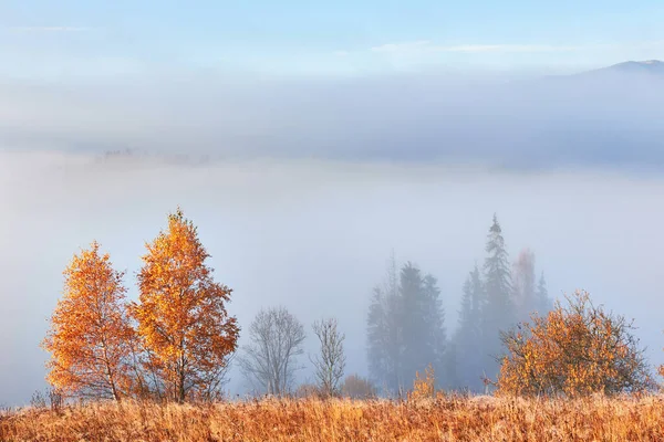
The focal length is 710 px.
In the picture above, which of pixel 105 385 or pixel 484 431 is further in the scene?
pixel 105 385

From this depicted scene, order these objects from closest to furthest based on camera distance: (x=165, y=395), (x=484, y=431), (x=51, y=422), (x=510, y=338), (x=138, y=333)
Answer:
(x=484, y=431) < (x=51, y=422) < (x=165, y=395) < (x=138, y=333) < (x=510, y=338)

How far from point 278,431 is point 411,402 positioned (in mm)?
3710

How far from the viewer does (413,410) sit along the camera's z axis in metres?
15.8

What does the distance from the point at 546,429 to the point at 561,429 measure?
0.27 metres

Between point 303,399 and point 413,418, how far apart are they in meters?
4.42

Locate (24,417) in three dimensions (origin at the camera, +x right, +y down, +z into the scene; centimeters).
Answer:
(-824, 527, 1908)

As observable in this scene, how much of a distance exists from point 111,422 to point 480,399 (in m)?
9.22

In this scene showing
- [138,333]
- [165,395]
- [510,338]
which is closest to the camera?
[165,395]

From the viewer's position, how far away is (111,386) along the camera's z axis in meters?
50.8

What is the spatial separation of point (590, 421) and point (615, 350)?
37378 mm

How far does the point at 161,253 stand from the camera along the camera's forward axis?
149 feet

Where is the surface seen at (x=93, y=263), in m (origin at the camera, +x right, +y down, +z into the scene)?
(-17.56, 3.14, 52.34)

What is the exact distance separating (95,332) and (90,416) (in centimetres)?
3455

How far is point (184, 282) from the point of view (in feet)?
147

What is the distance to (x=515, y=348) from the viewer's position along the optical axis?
55.0m

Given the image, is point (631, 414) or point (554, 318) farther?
point (554, 318)

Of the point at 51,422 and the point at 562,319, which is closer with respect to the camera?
the point at 51,422

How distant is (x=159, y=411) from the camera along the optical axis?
1731 cm

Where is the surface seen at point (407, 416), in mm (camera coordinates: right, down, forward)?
(1617, 4167, 15164)

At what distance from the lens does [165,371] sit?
148 feet

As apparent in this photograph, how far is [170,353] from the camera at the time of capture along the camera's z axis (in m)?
44.1

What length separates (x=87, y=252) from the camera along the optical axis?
51719mm
